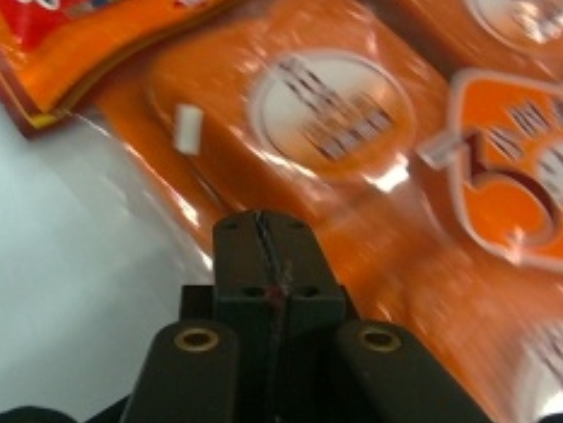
Operator: I need to know if the spot at pixel (419,317) is closer than 72 mm to the camera.
Robot: Nope
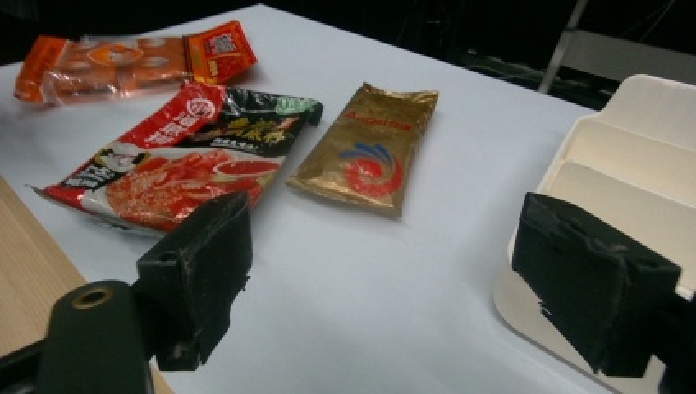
Operator: I need to know if the spot at pixel (54,253) is closer than 550 mm to the camera.
Robot: Yep
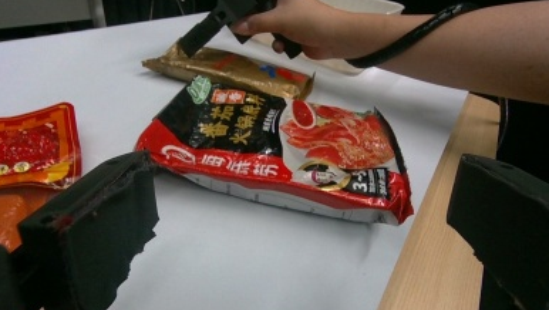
Operator: I need to know if the spot at pixel (477,231) is closer than 30 mm to the camera.
Robot: Nope
